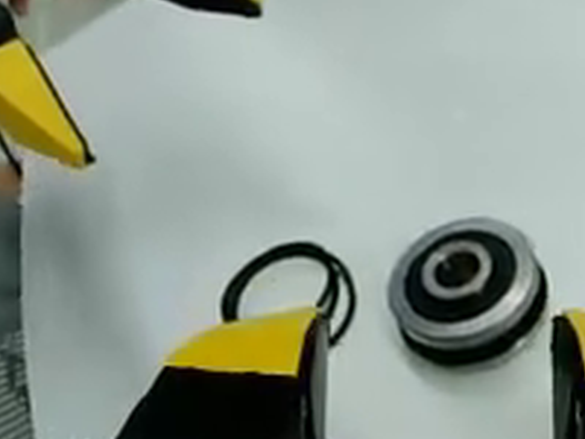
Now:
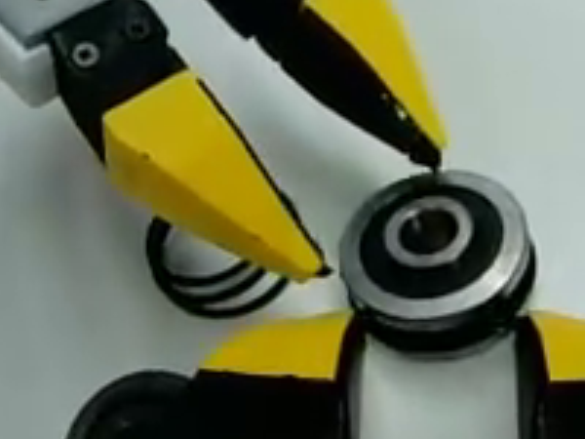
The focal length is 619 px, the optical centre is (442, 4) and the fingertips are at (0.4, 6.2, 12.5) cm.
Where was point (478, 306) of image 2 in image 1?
[509, 323]
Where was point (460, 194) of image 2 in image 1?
[479, 236]
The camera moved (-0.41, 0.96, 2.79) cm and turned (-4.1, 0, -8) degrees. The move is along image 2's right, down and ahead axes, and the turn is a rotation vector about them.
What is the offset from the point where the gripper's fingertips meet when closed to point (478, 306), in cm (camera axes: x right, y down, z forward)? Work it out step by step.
Same point in image 1: (509, 323)
Lens distortion: too large to triangulate
Depth by eye ≈ 11.1 cm
Right of the camera ≈ 0.7 cm
Down from the camera ≈ 5.9 cm
From the fingertips = (right, down, depth) - fingertips = (0.7, 5.9, 11.1) - (0.4, 6.2, 12.5) = (0.3, -0.3, -1.4) cm
Would closing now pinch that exact spot? yes
